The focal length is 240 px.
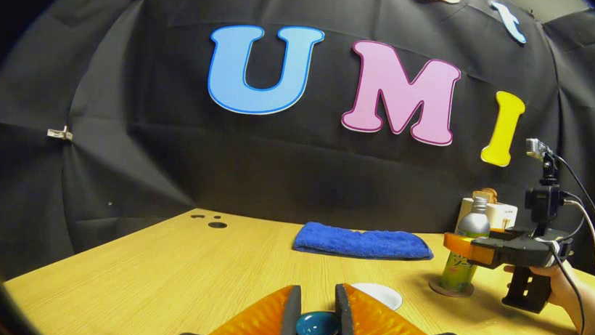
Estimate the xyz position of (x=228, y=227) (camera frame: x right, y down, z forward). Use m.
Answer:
(-0.201, 0.191, 0.632)

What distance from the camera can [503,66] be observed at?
22.73 inches

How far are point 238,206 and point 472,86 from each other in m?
0.94

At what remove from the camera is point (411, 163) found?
675 mm

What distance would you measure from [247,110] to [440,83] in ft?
2.01

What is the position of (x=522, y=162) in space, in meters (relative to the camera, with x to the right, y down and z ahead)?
(0.894, -0.044, 0.613)

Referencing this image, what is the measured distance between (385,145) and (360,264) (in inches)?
15.89

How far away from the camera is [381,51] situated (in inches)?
24.13

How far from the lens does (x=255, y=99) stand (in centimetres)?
63.5

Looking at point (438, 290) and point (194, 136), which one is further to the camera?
point (194, 136)

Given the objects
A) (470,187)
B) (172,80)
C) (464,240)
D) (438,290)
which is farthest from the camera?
(470,187)

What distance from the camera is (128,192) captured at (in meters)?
0.61

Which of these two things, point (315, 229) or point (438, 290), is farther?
point (315, 229)

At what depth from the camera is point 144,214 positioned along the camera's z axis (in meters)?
0.66

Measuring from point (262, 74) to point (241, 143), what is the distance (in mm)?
235

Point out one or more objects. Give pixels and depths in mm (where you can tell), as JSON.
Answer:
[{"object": "white teacup", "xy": [379, 294]}, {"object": "teal teacup lid", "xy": [318, 326], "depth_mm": 93}]

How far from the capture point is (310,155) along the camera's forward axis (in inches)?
26.96

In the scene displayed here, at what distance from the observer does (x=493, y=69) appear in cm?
58.9
